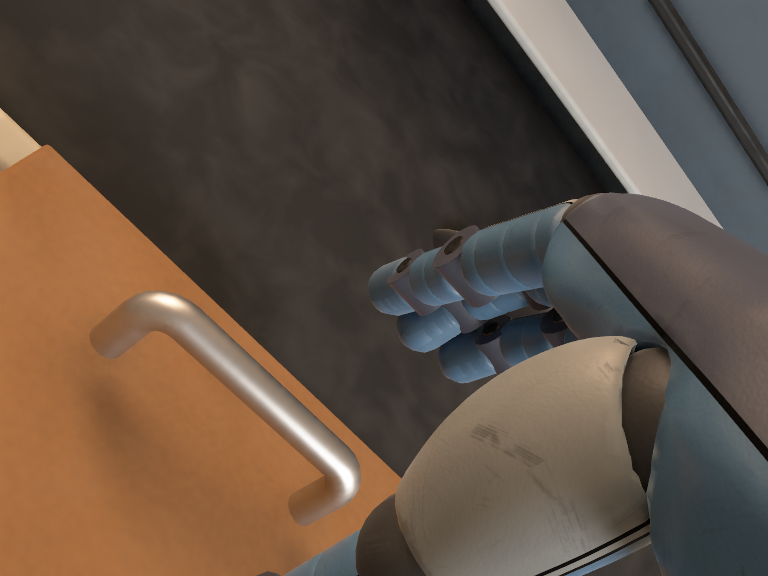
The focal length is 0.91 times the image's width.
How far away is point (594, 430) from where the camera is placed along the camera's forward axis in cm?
7.6

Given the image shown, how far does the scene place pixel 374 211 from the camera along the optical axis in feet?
1.804

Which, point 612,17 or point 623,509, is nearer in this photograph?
point 623,509

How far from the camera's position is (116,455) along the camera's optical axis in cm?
24.3

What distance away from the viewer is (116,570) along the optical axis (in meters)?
0.221

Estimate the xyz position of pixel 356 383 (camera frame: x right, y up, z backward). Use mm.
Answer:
(-19, -66, -481)

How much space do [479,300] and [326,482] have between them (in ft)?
0.455

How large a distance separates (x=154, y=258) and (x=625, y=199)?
247 mm

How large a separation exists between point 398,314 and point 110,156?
0.951 feet

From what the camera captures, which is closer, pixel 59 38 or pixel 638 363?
pixel 638 363

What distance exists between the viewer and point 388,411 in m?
0.492

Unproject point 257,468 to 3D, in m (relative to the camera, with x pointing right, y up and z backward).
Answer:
(-0.053, -0.076, -0.293)

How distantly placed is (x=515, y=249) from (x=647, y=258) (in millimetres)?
42

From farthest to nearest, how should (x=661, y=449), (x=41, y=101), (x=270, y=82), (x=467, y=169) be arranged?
1. (x=467, y=169)
2. (x=270, y=82)
3. (x=41, y=101)
4. (x=661, y=449)

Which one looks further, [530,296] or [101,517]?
[101,517]

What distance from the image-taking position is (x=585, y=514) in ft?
0.252

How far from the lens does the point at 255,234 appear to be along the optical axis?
1.518 feet

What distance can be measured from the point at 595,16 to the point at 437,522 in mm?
719

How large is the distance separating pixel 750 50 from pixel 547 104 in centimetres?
20.6

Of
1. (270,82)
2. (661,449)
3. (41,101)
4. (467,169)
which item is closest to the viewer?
(661,449)

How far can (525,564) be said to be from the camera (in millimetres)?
81

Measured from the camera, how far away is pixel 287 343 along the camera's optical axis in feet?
1.483

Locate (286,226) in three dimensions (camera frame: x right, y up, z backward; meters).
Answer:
(-0.067, 0.042, -0.483)
